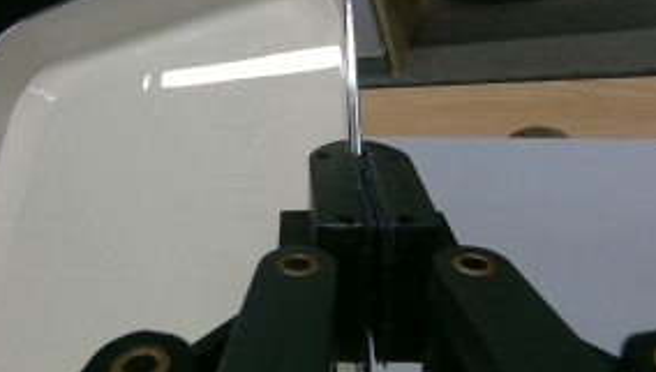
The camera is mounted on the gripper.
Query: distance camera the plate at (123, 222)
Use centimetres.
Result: I'd say 14.8 centimetres.
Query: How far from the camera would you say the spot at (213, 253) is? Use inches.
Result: 4.9 inches or so.
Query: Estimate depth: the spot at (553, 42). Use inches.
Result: It's roughly 56.5 inches from the lens.
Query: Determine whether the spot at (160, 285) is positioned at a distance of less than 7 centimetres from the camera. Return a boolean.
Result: False
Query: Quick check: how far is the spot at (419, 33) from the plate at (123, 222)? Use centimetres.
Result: About 168.0 centimetres apart.
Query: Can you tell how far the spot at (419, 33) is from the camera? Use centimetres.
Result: The spot at (419, 33) sits about 169.7 centimetres away.
